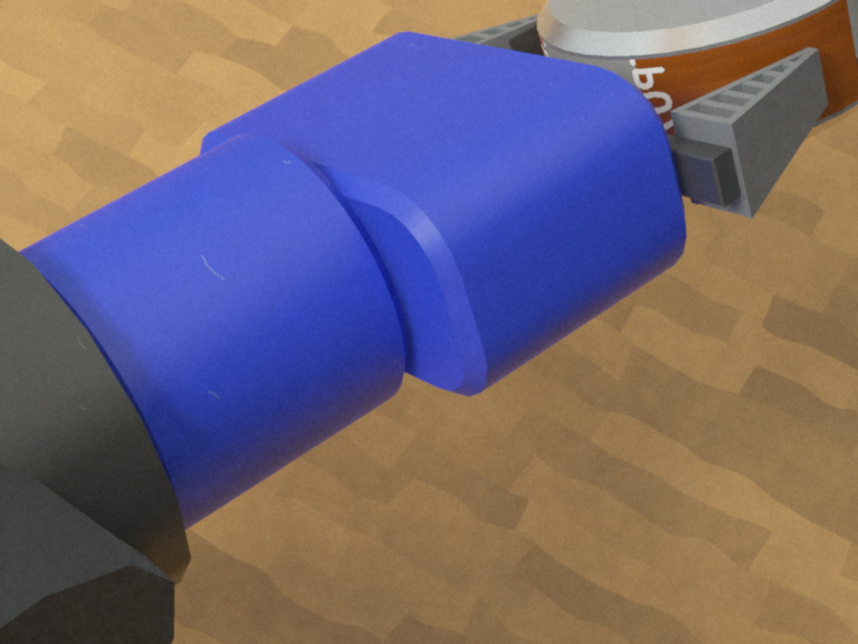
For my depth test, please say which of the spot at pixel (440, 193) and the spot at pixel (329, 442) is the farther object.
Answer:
The spot at pixel (329, 442).
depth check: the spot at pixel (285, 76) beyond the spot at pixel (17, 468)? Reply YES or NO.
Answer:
YES.
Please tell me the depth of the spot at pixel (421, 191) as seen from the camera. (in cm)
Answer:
~32.9 cm.
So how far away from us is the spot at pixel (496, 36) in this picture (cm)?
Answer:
~43.7 cm.
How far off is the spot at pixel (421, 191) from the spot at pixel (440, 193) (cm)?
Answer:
~0.4 cm.
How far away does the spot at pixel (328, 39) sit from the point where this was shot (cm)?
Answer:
~60.1 cm.
